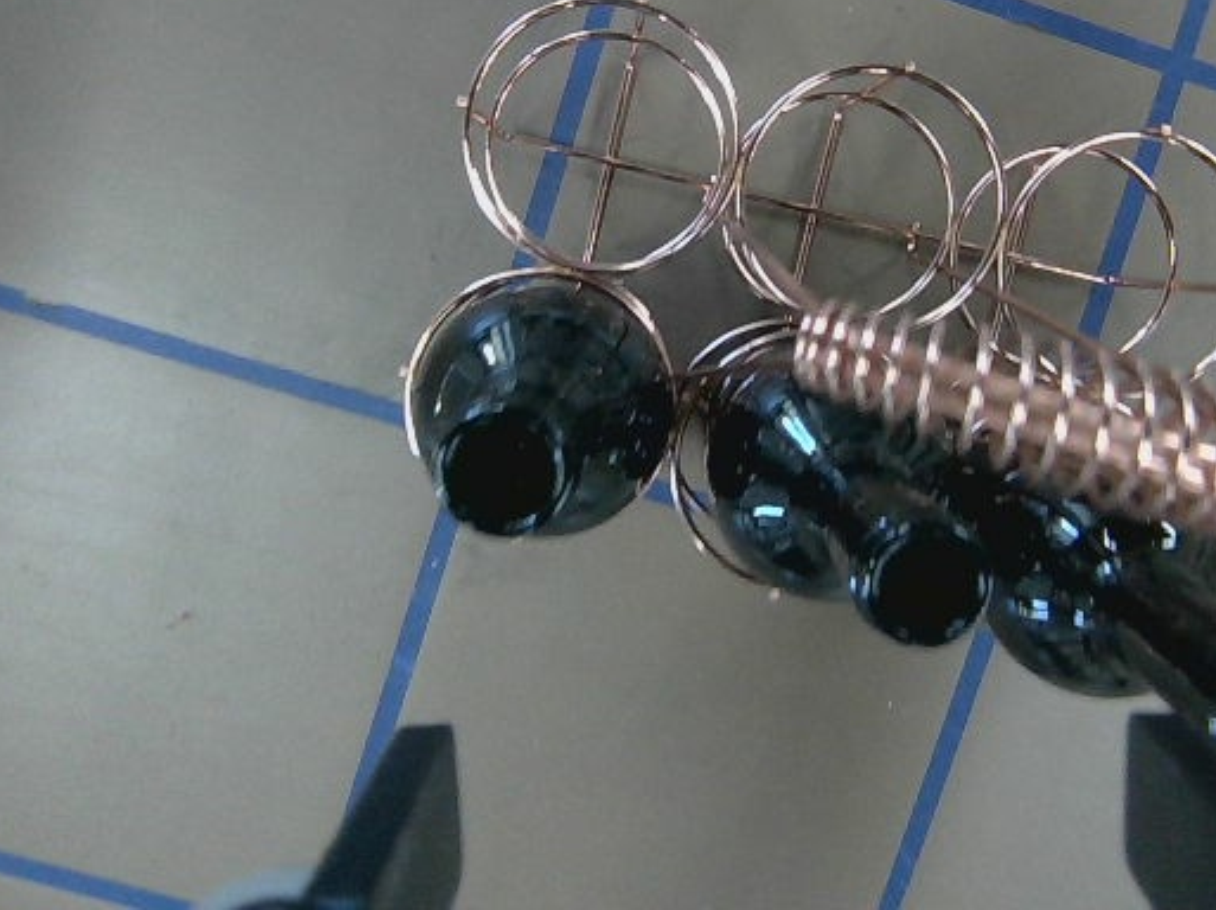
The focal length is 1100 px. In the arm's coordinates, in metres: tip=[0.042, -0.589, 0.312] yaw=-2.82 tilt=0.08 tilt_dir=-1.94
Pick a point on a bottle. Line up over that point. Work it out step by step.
Bottle: pixel (562, 458)
Where the gripper would land: (720, 533)
Offset right in the picture ≈ -0.037 m
Offset up in the picture ≈ 0.034 m
Picture right, in the arm's axes = (cos(yaw), sin(yaw)) = (cos(-2.82), sin(-2.82)) = (-0.949, -0.316)
Picture up, in the arm's axes = (-sin(yaw), cos(yaw)) = (0.316, -0.949)
Move = offset right × picture right + offset up × picture up = -0.037 × (-0.949, -0.316) + 0.034 × (0.316, -0.949) = (0.046, -0.021) m
Goal = tip + move = (0.042, -0.589) + (0.046, -0.021) = (0.088, -0.610) m
Length of the move = √(0.046² + (-0.021)²) = 0.051 m
Lined up already (within 0.02 m)? 0.051 ≥ 0.02, so no
